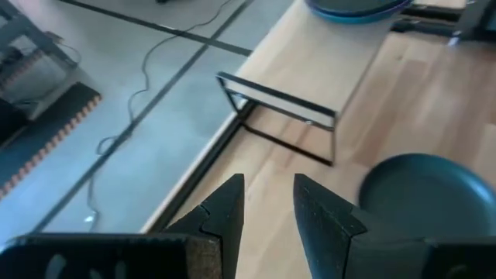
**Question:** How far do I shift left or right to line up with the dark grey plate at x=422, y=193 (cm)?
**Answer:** right by 27.0 cm

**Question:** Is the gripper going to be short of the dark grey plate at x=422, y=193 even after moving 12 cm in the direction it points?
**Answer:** yep

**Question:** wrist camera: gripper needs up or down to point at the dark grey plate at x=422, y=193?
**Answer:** down

